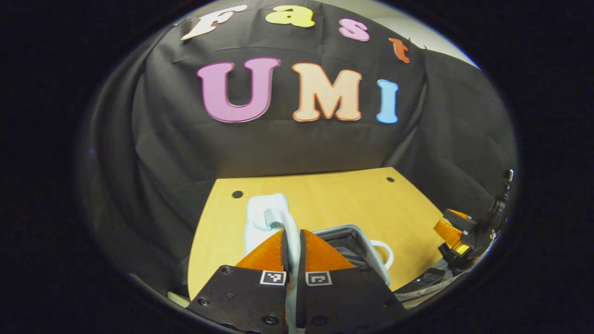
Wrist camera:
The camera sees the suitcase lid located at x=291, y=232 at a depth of 12.5 cm.
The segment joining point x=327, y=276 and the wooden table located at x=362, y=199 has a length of 66.2 cm.
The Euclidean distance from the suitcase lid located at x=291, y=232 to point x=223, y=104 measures 59.3 cm.
